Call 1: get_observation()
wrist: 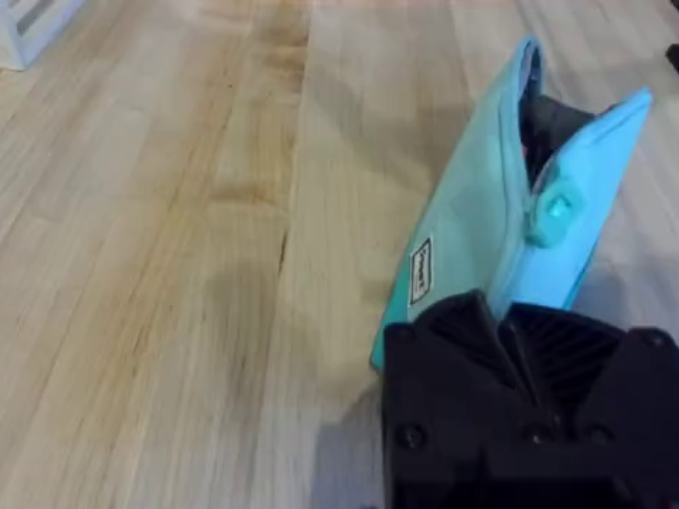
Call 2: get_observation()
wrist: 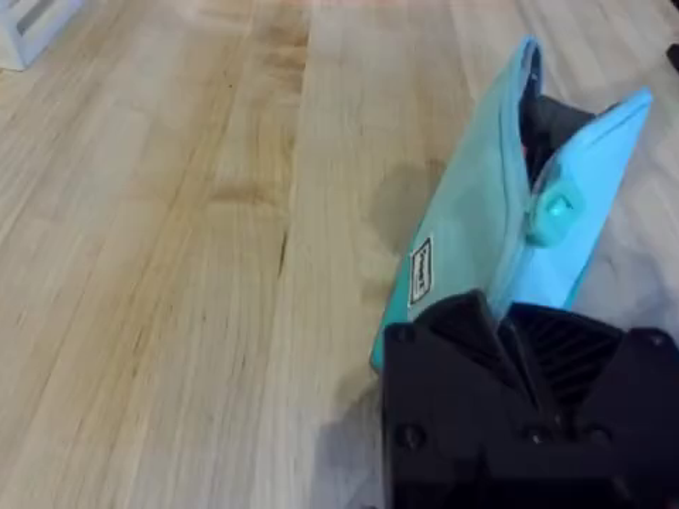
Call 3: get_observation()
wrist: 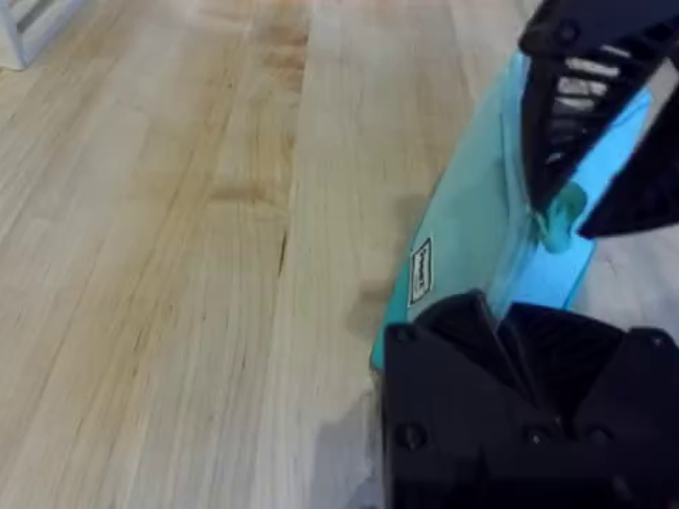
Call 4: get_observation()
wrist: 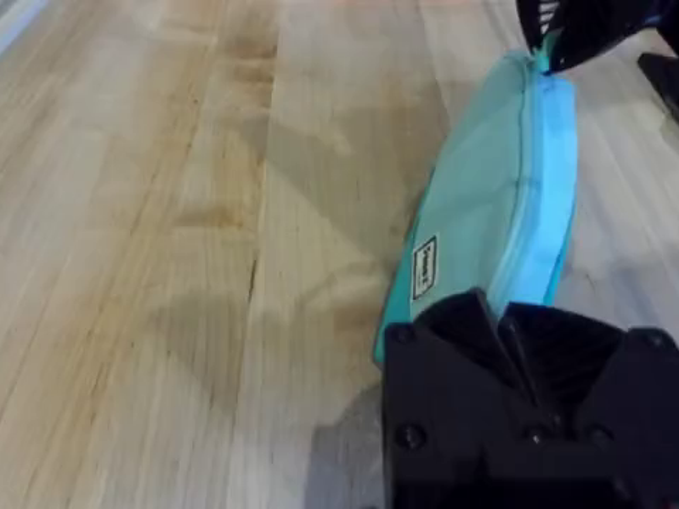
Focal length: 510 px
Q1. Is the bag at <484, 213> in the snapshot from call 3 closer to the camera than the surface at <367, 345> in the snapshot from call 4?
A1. yes

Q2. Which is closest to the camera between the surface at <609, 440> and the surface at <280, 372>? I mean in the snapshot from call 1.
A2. the surface at <609, 440>

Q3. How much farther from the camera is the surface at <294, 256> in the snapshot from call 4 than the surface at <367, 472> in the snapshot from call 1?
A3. 7.1 cm

